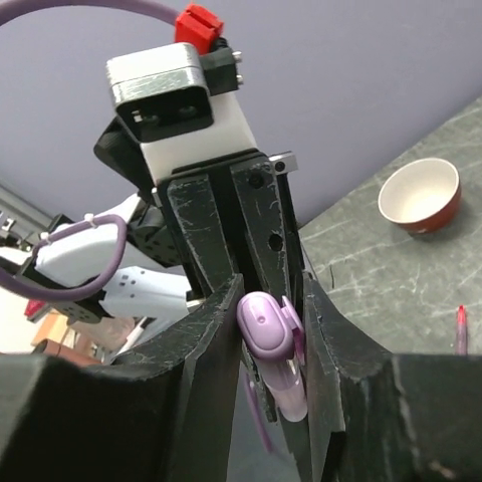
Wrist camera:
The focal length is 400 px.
**Question:** Can I get the width of the small round bowl near [418, 200]? A rough figure will do.
**Answer:** 5 in

**Question:** whats closer to the camera the slim reddish-pink pen near [461, 328] or the small round bowl near [418, 200]
**Answer:** The slim reddish-pink pen

**Question:** How far would I have to move to get from the small round bowl near [418, 200] to the slim reddish-pink pen near [461, 328] in a straight line? A rough figure will do.
**Answer:** 8 in

